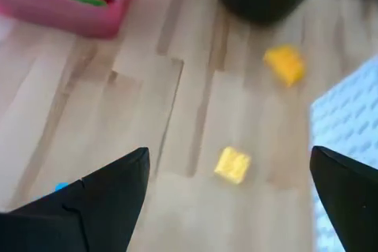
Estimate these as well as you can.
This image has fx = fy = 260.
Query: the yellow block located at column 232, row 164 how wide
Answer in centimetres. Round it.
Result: 4 cm.
